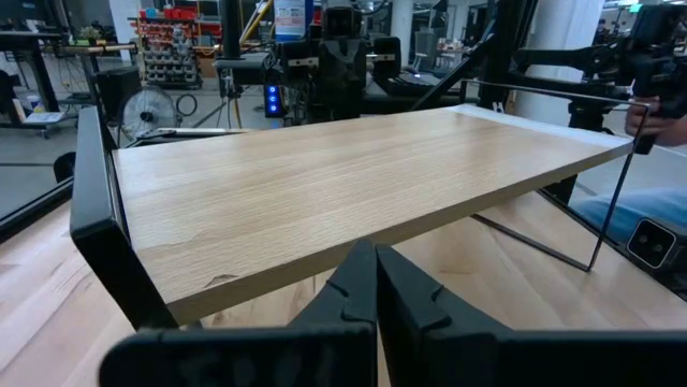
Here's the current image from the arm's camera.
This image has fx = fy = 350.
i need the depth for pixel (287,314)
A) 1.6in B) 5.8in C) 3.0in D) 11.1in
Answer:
D) 11.1in
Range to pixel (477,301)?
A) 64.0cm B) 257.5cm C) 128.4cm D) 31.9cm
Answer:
D) 31.9cm
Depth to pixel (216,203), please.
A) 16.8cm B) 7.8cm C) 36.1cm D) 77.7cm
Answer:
A) 16.8cm
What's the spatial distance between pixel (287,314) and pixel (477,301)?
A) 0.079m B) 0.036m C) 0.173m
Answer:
C) 0.173m
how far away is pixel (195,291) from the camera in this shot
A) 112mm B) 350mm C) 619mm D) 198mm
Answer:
A) 112mm
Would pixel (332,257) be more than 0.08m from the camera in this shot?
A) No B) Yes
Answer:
B) Yes
